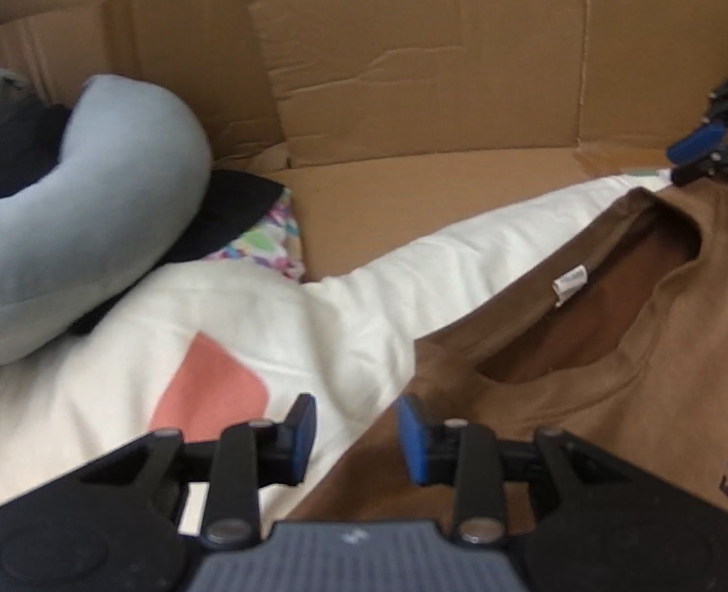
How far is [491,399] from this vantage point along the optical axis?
201 millimetres

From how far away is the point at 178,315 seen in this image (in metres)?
0.208

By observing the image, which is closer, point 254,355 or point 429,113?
point 254,355

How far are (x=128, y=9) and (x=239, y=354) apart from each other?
30.2 centimetres

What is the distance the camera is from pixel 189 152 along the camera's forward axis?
25.9 cm

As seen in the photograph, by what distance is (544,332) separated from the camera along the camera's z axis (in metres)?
0.234

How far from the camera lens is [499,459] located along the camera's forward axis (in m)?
0.082

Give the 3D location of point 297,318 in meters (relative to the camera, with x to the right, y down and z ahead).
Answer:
(-0.037, 0.012, 0.235)

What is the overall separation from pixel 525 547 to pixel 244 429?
68 millimetres

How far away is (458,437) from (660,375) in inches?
7.45

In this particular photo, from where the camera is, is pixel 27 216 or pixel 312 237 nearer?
pixel 27 216

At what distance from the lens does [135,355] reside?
0.625 feet

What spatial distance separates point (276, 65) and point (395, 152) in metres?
0.147

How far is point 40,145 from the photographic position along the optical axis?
0.737 ft

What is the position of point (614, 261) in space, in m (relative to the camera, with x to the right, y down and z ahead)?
(0.174, -0.024, 0.259)

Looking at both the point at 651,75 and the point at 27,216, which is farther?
the point at 651,75

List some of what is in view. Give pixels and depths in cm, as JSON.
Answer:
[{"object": "cardboard wall", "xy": [447, 56], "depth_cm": 33.8}, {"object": "cream quilt", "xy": [174, 335], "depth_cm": 20.1}]

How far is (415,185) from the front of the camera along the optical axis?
384mm
